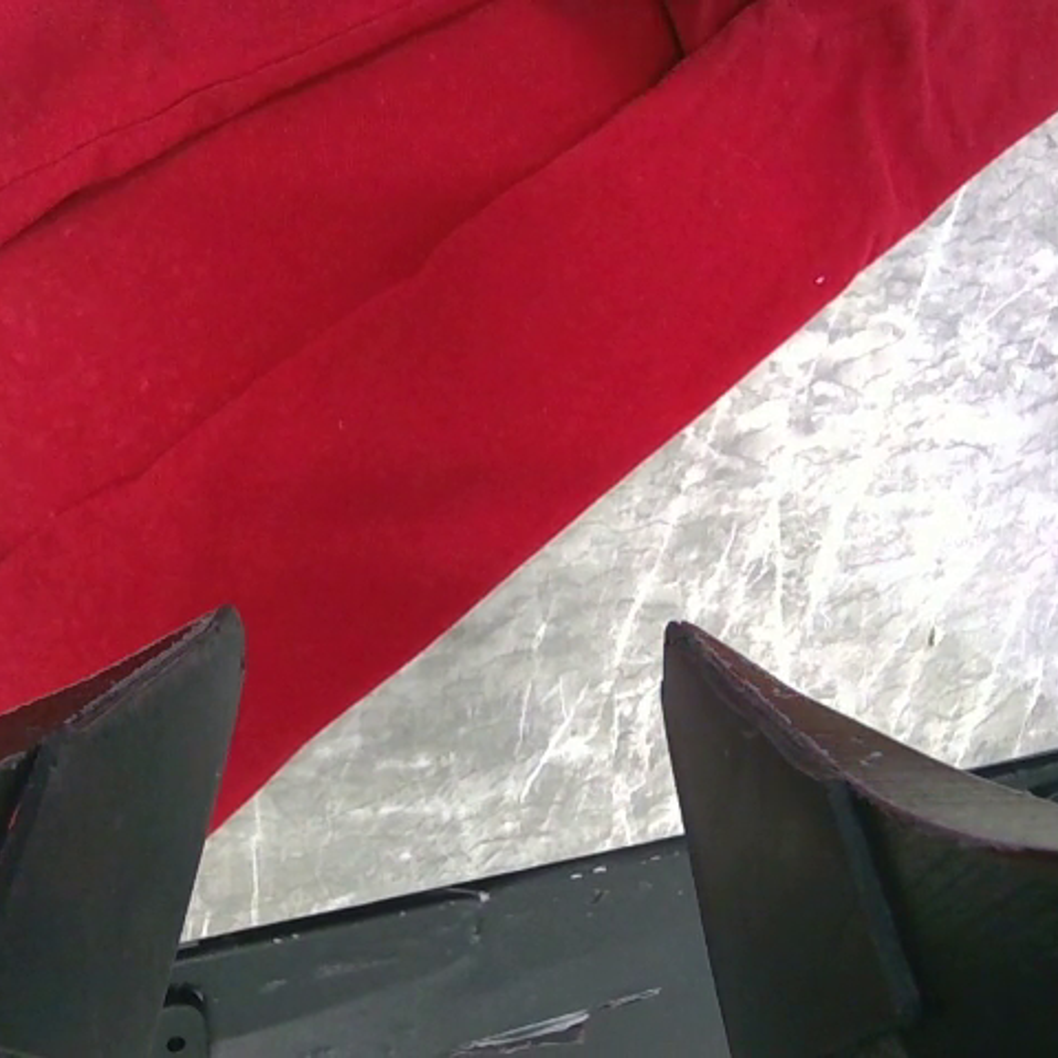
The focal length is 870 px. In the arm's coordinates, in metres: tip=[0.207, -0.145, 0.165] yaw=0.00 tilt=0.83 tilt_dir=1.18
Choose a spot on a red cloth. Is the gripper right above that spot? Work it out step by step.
Red cloth: pixel (270, 307)
Where the gripper would land: (297, 529)
Error right in the image ≈ -0.008 m
Error up in the image ≈ 0.072 m
Image right, in the arm's axes = (cos(yaw), sin(yaw)) = (cos(0.00), sin(0.00)) = (1.000, 0.000)
Image up, in the arm's axes = (-sin(yaw), cos(yaw)) = (0.000, 1.000)
Move = error right × image right + error up × image up = -0.008 × (1.000, 0.000) + 0.072 × (0.000, 1.000) = (-0.008, 0.072) m
Goal = tip + move = (0.207, -0.145) + (-0.008, 0.072) = (0.199, -0.073) m
Length of the move = √((-0.008)² + 0.072²) = 0.072 m
Lined up (within 0.02 m)? 0.072 ≥ 0.02, so no
